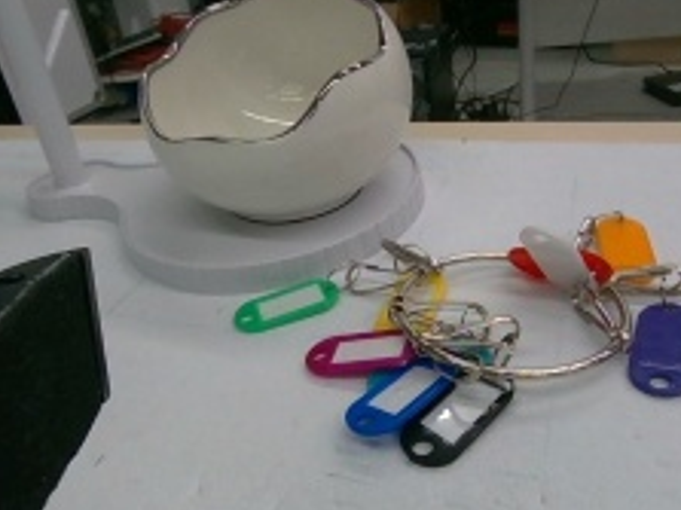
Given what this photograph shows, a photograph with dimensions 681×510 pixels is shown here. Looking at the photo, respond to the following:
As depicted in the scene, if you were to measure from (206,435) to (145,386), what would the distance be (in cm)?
4.2

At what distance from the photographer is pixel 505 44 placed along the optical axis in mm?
2642

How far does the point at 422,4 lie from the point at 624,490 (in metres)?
2.66

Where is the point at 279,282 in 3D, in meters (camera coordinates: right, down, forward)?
(-0.028, 0.013, 0.309)

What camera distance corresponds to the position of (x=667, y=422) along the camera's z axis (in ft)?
0.69

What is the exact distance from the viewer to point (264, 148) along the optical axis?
28.3 cm

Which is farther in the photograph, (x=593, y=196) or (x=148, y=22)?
(x=148, y=22)

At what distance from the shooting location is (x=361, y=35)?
1.094ft

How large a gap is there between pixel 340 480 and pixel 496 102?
6.774 ft

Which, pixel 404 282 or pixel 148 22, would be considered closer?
pixel 404 282

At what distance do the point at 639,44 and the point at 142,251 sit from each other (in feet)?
7.78

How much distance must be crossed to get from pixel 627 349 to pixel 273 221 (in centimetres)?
17.2

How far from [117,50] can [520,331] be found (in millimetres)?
2824

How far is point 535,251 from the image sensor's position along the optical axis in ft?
0.85

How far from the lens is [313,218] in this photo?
33.2 centimetres

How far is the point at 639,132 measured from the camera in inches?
17.58

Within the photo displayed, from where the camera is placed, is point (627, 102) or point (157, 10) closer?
point (627, 102)

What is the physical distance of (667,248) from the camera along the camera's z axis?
11.47 inches

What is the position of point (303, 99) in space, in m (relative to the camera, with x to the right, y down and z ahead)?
(-0.021, -0.089, 0.377)

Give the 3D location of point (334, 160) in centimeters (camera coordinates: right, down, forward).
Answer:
(-0.3, -4.3, 29.8)

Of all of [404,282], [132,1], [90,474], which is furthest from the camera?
[132,1]

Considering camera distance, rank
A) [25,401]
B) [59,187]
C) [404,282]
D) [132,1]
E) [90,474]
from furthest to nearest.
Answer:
[132,1] > [59,187] > [404,282] > [90,474] > [25,401]

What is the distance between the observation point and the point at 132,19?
111.71 inches
